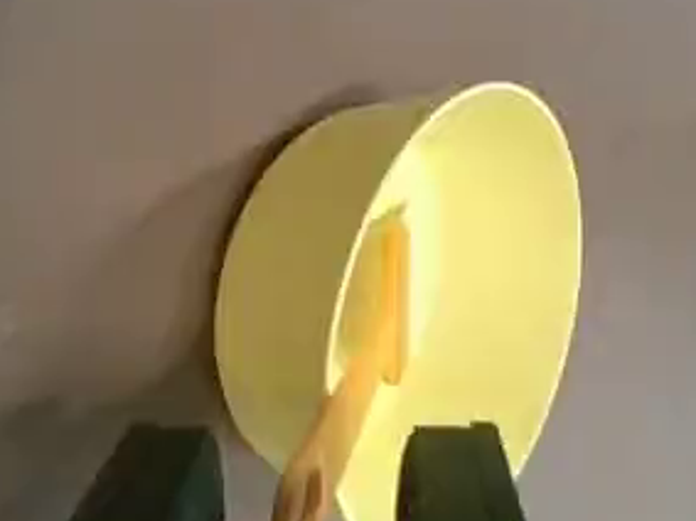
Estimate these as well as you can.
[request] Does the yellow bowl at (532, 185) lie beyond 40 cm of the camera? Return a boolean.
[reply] False
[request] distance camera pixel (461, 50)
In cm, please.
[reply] 29.1 cm.
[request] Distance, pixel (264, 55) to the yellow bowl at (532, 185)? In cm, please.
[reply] 8.9 cm.
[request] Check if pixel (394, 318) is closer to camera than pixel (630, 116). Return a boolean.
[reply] True
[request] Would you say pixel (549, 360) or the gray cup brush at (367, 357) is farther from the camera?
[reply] Pixel (549, 360).
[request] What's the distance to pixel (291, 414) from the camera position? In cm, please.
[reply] 20.5 cm.
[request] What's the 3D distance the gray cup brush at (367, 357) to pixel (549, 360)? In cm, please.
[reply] 8.3 cm.
